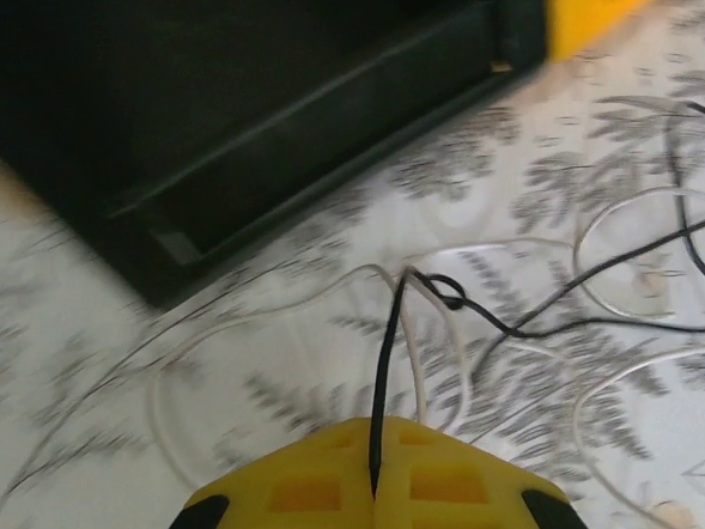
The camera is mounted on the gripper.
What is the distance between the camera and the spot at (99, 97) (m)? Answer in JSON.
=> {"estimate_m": 0.142}
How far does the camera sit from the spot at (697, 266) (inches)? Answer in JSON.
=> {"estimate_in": 5.5}
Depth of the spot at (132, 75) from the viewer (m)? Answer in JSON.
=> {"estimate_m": 0.146}
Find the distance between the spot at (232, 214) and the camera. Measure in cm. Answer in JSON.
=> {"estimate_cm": 10.4}
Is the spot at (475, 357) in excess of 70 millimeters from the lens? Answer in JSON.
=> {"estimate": true}
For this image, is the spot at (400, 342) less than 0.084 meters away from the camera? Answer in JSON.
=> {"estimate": false}
